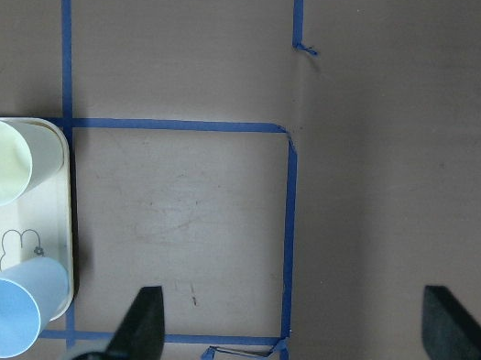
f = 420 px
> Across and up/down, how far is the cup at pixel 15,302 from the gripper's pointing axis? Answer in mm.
278 millimetres to the left and 145 millimetres down
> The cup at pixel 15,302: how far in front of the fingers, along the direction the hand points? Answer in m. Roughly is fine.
0.27 metres
